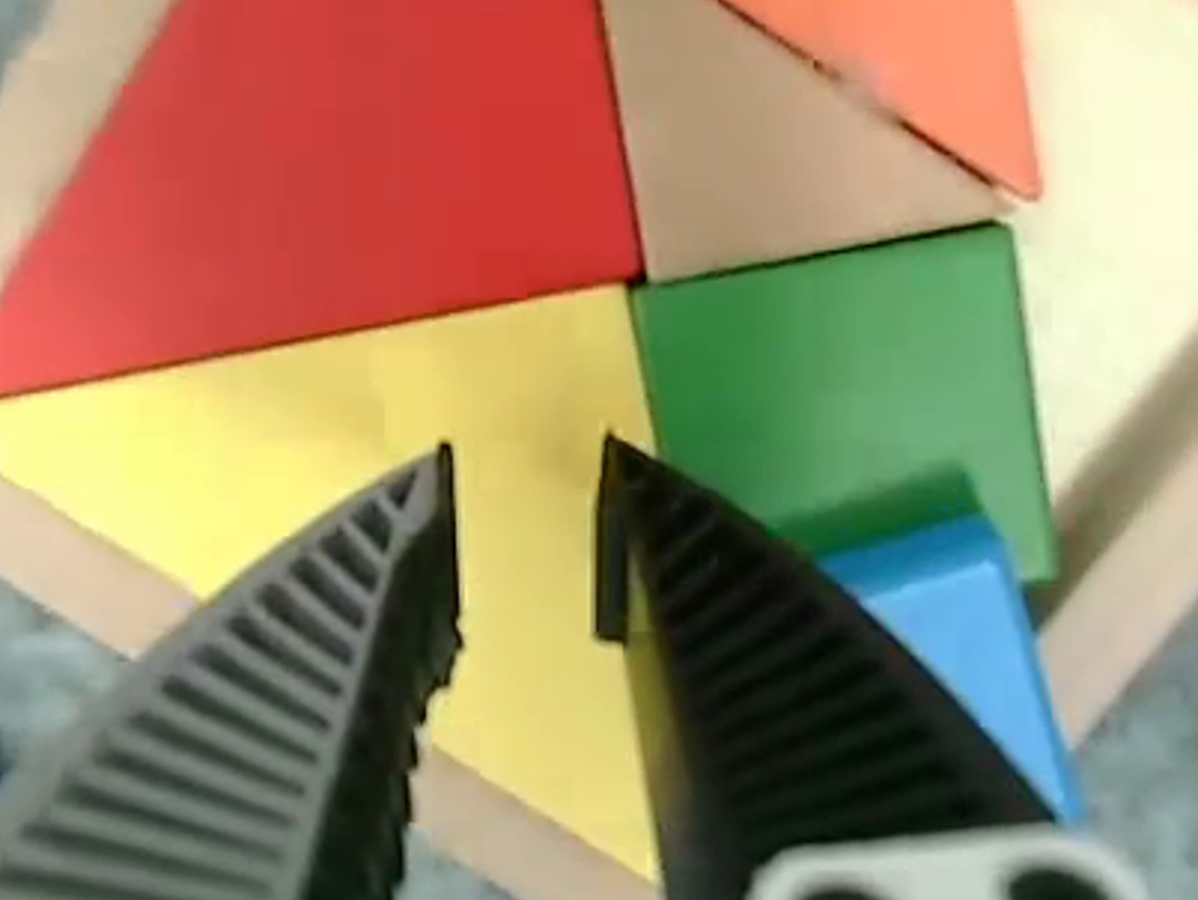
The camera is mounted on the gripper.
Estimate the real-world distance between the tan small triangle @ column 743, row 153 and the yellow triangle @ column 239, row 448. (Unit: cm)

Between the tan small triangle @ column 743, row 153 and the yellow triangle @ column 239, row 448, the distance is 5.5 centimeters.

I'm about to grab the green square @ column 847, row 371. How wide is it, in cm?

A grasp on the green square @ column 847, row 371 requires a jaw opening of about 3.5 centimeters.

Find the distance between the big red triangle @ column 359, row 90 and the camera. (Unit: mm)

The estimated depth of the big red triangle @ column 359, row 90 from the camera is 122 millimeters.

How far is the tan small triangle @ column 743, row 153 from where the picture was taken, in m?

The distance between the lens and the tan small triangle @ column 743, row 153 is 0.122 meters.

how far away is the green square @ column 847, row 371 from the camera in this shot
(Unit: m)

Looking through the camera, the green square @ column 847, row 371 is about 0.125 meters away.

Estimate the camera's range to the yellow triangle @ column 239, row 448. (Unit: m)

The yellow triangle @ column 239, row 448 sits 0.129 meters from the camera.

